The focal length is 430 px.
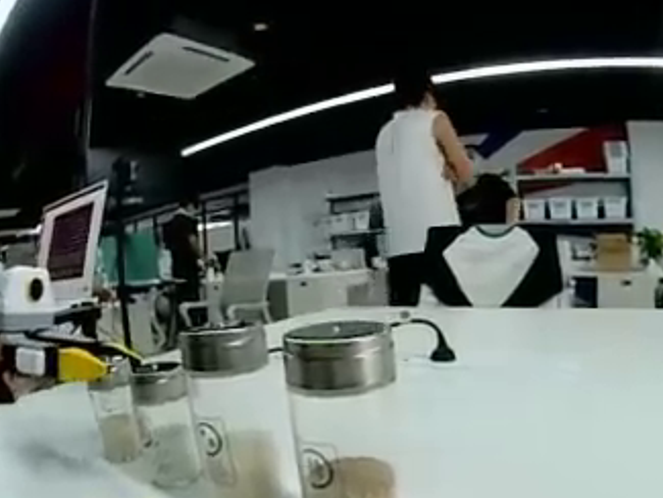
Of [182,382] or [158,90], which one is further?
[158,90]

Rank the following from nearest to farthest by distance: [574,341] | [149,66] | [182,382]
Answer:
1. [182,382]
2. [574,341]
3. [149,66]

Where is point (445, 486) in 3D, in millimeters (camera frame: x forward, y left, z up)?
(250, -74, -160)

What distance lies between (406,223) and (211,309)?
218.8 cm

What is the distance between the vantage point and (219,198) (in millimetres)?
6220

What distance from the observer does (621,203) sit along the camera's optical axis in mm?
4174

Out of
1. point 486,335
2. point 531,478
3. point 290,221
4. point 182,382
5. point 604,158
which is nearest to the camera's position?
point 531,478

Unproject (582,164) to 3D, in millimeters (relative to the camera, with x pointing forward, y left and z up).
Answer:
(4491, -2942, 1141)

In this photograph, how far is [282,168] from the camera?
19.723 ft

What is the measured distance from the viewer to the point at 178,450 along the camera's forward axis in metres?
0.283

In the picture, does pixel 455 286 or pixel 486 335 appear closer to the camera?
pixel 486 335

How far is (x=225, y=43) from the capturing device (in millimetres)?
2964

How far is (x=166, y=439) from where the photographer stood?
0.923 ft

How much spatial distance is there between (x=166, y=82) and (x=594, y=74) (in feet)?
14.152

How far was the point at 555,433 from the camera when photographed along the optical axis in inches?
12.00

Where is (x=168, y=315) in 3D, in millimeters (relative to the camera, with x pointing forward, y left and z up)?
(3228, 1311, -478)

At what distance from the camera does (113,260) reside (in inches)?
76.61

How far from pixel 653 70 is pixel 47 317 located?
5.243m

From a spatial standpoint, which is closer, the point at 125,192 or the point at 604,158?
the point at 125,192

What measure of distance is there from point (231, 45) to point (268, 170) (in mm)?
3130

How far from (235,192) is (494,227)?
5.245 m

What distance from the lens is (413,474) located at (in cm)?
27.4

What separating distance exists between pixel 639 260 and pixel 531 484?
3.072m
